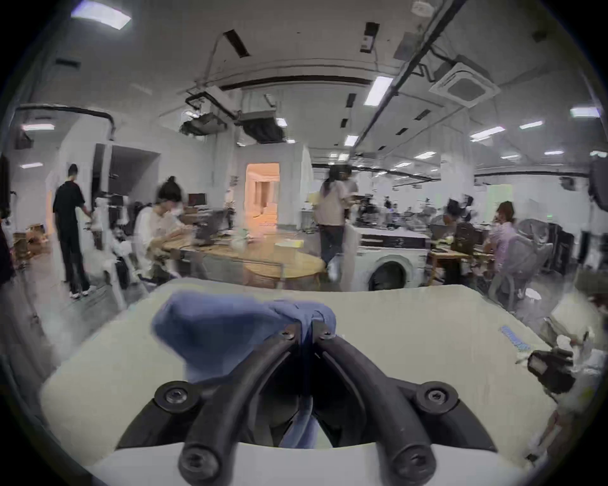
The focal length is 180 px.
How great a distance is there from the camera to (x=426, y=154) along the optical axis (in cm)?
565.6

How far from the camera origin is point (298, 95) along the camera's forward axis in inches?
199.24

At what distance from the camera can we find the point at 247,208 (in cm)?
602.3

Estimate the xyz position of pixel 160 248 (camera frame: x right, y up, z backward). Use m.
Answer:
(-1.061, -0.039, -1.062)

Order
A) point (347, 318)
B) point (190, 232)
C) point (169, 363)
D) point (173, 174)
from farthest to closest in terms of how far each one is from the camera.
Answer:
point (173, 174)
point (190, 232)
point (347, 318)
point (169, 363)

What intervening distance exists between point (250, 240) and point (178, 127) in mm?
5522

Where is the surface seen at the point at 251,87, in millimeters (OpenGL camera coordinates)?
(-1783, 5317, -4465)

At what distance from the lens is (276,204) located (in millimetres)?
6032

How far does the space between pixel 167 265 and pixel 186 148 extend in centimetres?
473.2

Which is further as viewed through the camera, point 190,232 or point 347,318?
point 190,232

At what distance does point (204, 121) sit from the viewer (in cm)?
382.2

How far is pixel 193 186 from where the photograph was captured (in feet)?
14.788

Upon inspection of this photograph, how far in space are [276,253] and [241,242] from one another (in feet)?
0.721

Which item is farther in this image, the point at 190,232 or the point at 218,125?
the point at 218,125

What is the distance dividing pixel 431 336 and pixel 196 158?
6222mm

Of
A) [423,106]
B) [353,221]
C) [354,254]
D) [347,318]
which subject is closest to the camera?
[347,318]

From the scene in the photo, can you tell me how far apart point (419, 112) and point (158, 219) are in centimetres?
852.1

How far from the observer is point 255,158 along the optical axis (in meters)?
5.671

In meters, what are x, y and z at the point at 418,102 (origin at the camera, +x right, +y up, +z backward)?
(4.196, 5.162, -4.370)

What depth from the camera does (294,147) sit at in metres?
5.517

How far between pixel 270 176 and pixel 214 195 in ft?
6.470

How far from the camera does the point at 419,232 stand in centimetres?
140.2

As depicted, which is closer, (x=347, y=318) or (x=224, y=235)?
(x=347, y=318)
